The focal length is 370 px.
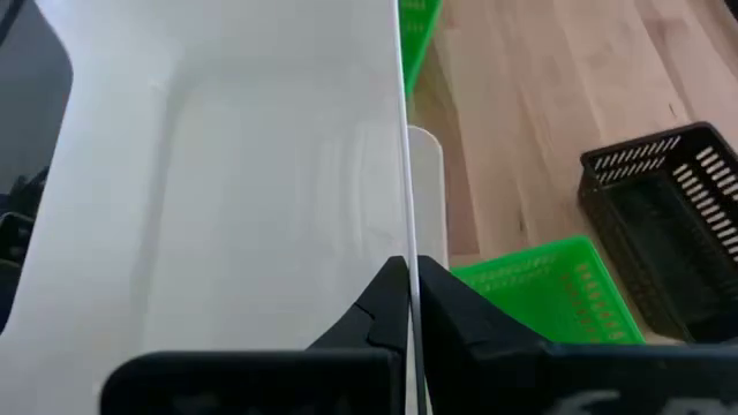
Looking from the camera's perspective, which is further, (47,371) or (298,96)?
(298,96)

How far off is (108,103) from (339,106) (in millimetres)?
125

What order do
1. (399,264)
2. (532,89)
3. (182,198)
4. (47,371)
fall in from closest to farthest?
(399,264) < (47,371) < (182,198) < (532,89)

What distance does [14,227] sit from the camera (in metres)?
0.33

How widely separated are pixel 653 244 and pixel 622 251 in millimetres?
48

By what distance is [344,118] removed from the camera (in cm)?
21.4

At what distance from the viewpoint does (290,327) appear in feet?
0.61

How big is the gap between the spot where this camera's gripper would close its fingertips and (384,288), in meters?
0.03

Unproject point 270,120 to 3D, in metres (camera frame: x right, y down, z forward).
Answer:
(-0.061, -0.052, 0.217)

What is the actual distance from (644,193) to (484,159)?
144 millimetres

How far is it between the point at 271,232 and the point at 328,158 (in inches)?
2.01

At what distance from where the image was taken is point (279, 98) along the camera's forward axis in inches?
8.64

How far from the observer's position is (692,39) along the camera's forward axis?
40.5 centimetres

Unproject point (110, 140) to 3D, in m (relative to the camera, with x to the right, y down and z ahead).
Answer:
(-0.142, -0.037, 0.199)

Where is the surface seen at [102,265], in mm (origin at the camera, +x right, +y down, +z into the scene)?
(-137, 28, 185)

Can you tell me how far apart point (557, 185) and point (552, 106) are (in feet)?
0.30

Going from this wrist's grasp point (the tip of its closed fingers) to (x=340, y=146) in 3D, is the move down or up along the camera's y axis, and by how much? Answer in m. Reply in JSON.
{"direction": "up", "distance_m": 0.053}

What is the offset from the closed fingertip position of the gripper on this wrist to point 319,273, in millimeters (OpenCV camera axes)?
(-39, 15, 84)

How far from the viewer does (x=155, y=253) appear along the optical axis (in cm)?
20.1

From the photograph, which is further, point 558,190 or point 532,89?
point 532,89

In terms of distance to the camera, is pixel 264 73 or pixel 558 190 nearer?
pixel 264 73

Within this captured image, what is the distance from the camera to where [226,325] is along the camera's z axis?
0.618 ft

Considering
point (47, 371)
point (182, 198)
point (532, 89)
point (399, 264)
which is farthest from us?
point (532, 89)

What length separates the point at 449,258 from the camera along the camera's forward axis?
32.6cm

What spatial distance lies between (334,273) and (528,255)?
152mm

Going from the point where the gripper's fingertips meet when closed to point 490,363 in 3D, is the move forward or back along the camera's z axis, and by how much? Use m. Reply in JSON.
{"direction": "back", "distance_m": 0.056}

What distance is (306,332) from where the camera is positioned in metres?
0.18
